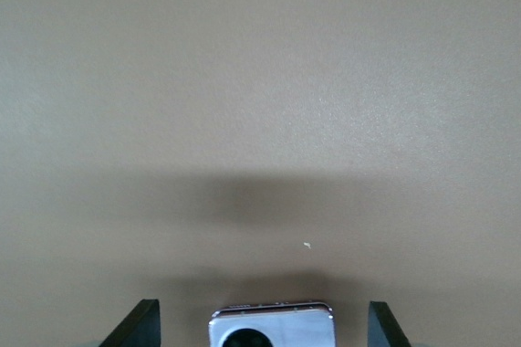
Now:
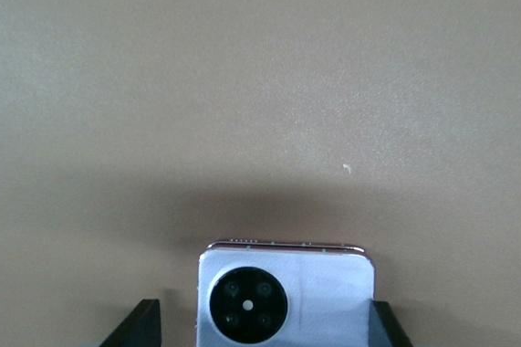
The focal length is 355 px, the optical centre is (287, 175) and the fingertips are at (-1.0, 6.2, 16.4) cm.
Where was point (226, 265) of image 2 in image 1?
[229, 328]
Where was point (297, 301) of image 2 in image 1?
out of view
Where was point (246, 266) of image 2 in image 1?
[243, 328]
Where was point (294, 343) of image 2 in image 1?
out of view
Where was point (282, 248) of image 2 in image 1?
[266, 311]
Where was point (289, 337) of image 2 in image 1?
out of view
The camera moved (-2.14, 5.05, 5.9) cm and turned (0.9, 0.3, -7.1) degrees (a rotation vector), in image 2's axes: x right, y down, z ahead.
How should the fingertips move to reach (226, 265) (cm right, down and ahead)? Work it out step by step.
In image 1: (229, 328)
Lens distortion: small
Corrected for the turn = (229, 328) rotated by (-0.9, -0.3, 7.1) degrees = (208, 326)
Disparity in y = 326 - 265 = 61 px
Pixels from centre = 326 - 175 = 151 px
Depth = (focal length * move down - pixels from centre * move ahead) / disparity = (355 * 5.05 - 151 * 5.9) / 61 = (1792.75 - 890.9) / 61 = 901.85 / 61 = 14.8 cm
Right of the camera = (x - centre x) * depth / focal length = (226 - 287) * 14.8 / 355 = -2.5 cm
Down from the camera = (y - centre y) * depth / focal length = (265 - 175) * 14.8 / 355 = 3.8 cm
Offset = (right, down, depth) - fingertips = (-2.5, 3.8, 14.8) - (-1.0, 6.2, 16.4) = (-1.5, -2.4, -1.6) cm
Is that point where the fingertips would close? no
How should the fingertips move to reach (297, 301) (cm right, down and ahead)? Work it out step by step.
In image 1: out of view, so can't triangulate
Depth ≈ 14.5 cm
Right of the camera = (x - centre x) * depth / focal length = (297 - 287) * 14.5 / 355 = 0.4 cm
Down from the camera = (y - centre y) * depth / focal length = (301 - 175) * 14.5 / 355 = 5.1 cm
Offset = (right, down, depth) - fingertips = (0.4, 5.1, 14.5) - (-1.0, 6.2, 16.4) = (1.4, -1.1, -1.9) cm
Is that point where the fingertips would close? maybe
